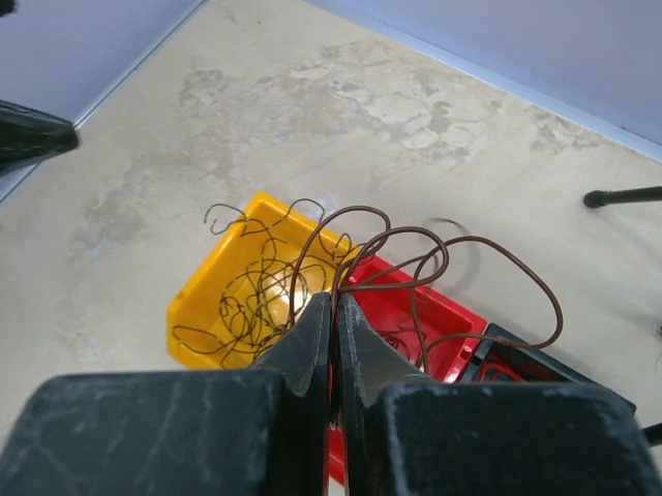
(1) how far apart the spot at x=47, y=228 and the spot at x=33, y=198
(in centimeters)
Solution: Close to 5 centimeters.
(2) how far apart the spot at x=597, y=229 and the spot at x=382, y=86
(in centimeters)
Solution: Close to 30 centimeters.
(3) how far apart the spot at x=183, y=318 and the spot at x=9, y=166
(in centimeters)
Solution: Close to 23 centimeters.
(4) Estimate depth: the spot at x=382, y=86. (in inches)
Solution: Looks like 20 inches.
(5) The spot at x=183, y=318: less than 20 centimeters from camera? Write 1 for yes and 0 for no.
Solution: 0
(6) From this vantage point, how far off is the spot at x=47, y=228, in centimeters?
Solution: Approximately 49 centimeters.
